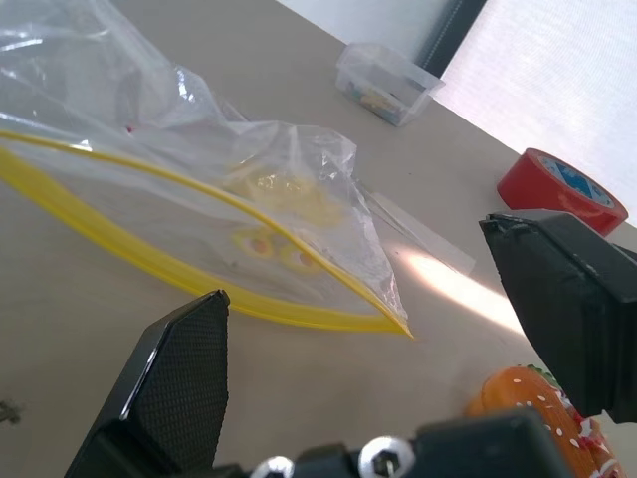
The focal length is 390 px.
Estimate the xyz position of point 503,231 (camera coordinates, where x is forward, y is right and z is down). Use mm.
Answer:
(84, 41, -1)

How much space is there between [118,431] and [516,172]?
1.446 feet

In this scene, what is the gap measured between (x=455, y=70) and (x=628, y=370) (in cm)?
75.0

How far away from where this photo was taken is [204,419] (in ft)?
0.261

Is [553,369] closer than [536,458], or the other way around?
[536,458]

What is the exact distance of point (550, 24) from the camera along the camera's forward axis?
2.038ft

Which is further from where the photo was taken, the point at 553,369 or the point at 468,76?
the point at 468,76

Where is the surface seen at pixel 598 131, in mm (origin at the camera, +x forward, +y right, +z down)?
(654, 481, -180)

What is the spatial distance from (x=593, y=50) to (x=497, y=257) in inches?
28.59

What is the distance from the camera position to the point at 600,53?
0.611 m

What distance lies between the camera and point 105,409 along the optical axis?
0.065 meters

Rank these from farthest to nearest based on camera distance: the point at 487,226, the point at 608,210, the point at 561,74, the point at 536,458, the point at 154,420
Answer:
the point at 561,74, the point at 608,210, the point at 487,226, the point at 154,420, the point at 536,458

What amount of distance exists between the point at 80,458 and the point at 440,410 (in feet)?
0.494

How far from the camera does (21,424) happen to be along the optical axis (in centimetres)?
10.4

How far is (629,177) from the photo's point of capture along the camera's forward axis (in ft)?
2.127

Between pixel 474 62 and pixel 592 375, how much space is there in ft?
2.485

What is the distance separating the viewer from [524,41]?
25.72 inches

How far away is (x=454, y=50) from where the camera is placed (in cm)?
68.2

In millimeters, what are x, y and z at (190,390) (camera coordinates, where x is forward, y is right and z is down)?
(78, -25, 31)

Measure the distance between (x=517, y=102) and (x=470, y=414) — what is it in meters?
0.683

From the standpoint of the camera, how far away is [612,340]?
61mm

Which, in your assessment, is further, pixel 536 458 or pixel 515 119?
pixel 515 119

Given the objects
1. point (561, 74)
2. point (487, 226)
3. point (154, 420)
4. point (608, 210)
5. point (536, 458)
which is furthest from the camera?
point (561, 74)
